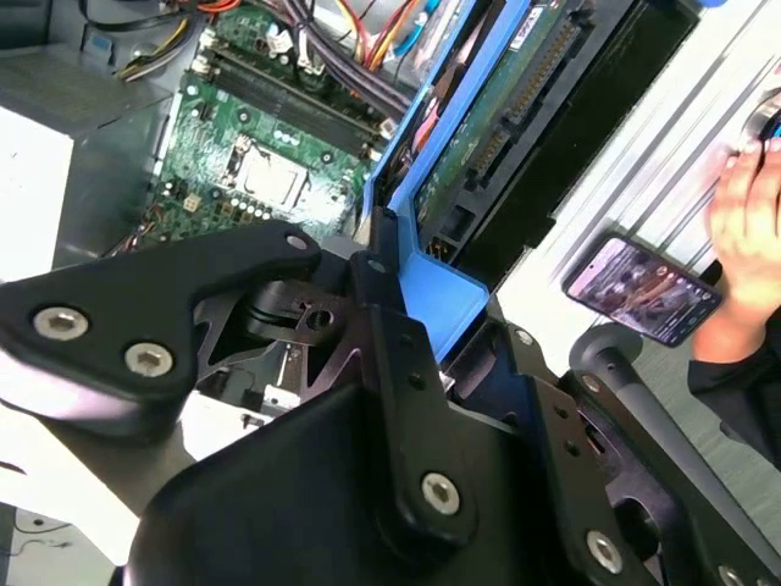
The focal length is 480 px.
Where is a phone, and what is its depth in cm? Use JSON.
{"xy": [622, 280], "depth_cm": 48.4}
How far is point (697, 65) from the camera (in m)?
0.395
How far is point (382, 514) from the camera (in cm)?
6.3
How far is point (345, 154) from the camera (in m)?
0.411
